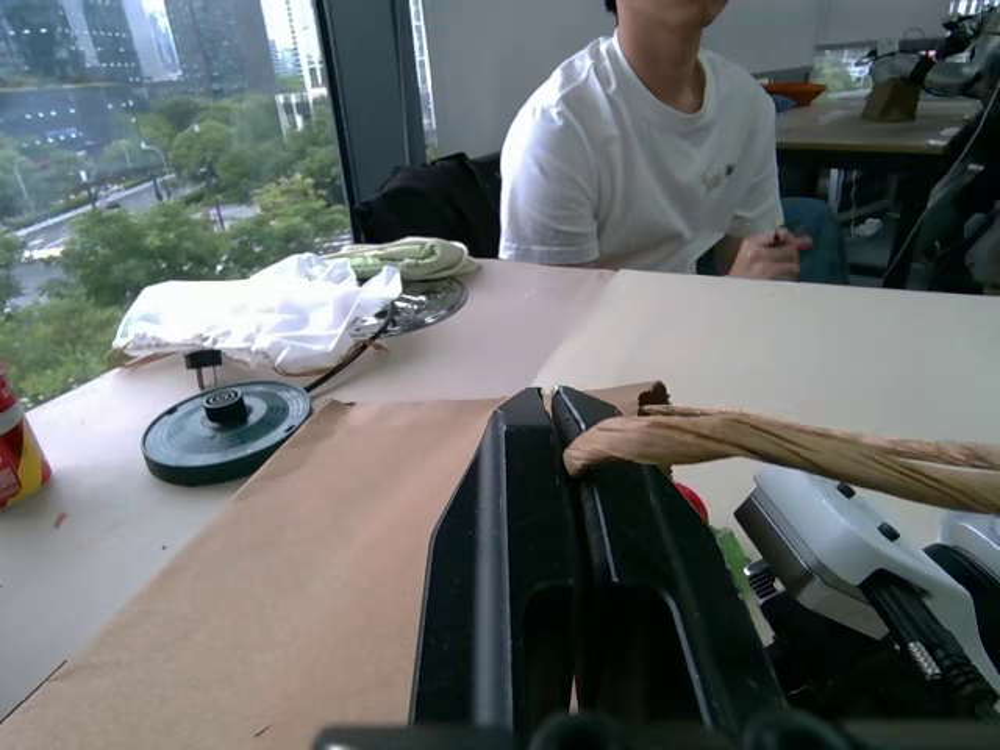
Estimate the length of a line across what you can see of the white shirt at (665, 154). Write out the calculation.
Actual size: about 39.3 cm
Edge pixels: (506, 143), (775, 163)
Size in the image = sqrt((775 - 506)^2 + (163 - 143)^2) = 270 px
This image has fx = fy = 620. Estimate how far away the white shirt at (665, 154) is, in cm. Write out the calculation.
Depth = focal length * actual size / size in the image = 620 * 39.3 / 270 = 90.2 cm
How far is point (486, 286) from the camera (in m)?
0.678
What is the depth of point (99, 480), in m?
0.396
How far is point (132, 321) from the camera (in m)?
0.542
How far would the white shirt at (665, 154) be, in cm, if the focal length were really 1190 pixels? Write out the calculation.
Depth = focal length * actual size / size in the image = 1190 * 39.3 / 270 = 173.2 cm
